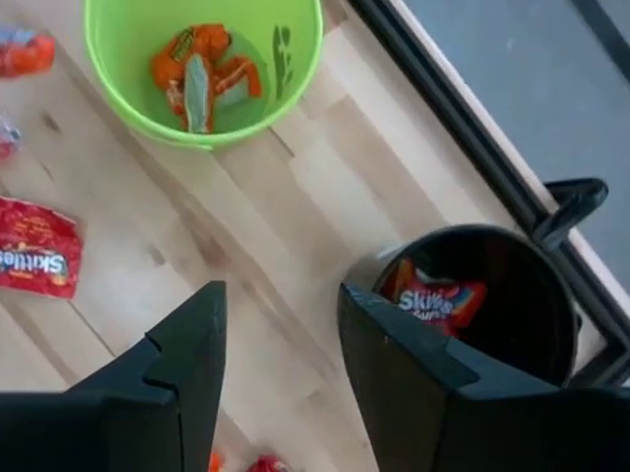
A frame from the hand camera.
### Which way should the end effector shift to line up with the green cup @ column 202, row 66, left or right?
left

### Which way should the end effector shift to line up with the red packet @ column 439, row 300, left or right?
right

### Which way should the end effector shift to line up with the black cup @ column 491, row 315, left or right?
right

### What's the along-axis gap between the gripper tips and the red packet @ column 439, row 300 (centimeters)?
21.1

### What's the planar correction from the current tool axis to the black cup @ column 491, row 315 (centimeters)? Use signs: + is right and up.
[18.1, -12.6]

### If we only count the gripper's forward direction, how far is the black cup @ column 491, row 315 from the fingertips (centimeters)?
20.1

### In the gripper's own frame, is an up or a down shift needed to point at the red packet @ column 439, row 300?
down

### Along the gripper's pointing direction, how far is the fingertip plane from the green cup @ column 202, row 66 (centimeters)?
25.8

